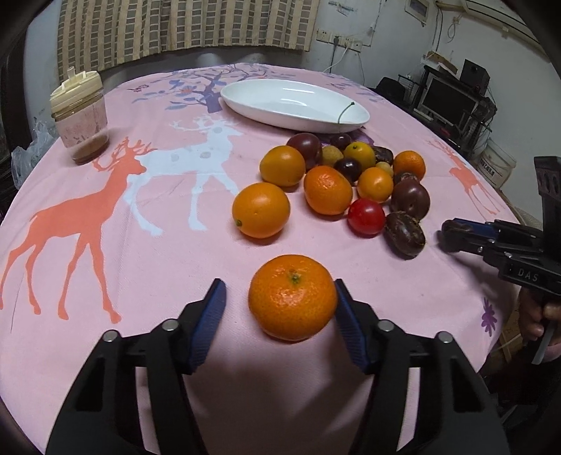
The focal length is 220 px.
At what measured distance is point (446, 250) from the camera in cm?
16.2

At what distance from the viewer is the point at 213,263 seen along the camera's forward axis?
134 millimetres

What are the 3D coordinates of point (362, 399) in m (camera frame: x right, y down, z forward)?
(0.045, 0.091, 0.082)

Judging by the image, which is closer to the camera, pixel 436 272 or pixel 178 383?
pixel 178 383

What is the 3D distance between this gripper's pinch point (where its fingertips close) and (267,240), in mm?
36

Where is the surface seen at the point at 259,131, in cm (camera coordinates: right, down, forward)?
(-2.4, -13.2, 26.5)

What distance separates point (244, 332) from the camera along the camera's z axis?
0.107 meters

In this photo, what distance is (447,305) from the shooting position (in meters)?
0.116

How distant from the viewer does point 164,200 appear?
0.539 feet

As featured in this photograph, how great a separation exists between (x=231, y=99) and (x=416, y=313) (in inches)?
12.31

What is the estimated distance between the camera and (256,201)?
133mm

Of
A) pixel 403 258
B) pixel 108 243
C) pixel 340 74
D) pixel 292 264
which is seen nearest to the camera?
pixel 292 264

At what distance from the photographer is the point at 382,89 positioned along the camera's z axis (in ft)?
3.497

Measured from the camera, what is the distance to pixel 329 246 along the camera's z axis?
0.510 feet

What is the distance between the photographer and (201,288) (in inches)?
4.80

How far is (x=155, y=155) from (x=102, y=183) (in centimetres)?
7.0

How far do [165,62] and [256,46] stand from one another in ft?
1.662

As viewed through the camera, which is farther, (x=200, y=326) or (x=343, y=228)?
(x=343, y=228)

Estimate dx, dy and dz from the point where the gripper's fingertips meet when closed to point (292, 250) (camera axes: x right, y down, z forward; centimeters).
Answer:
(1.0, -2.1, 1.9)

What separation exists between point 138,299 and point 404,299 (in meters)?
0.175

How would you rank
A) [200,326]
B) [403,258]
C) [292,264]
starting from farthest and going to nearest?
[403,258] > [292,264] > [200,326]

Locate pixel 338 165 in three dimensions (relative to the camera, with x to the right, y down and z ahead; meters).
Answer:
(0.059, -0.063, 0.198)

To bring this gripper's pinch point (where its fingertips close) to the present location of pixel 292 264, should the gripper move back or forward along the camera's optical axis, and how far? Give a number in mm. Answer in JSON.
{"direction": "back", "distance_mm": 29}

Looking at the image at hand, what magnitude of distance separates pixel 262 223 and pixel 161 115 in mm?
303

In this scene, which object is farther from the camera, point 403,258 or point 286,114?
point 286,114

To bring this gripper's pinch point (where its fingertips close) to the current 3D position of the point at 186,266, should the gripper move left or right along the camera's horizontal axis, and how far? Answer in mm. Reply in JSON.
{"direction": "left", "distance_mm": 59}

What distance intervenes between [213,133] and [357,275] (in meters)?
0.235
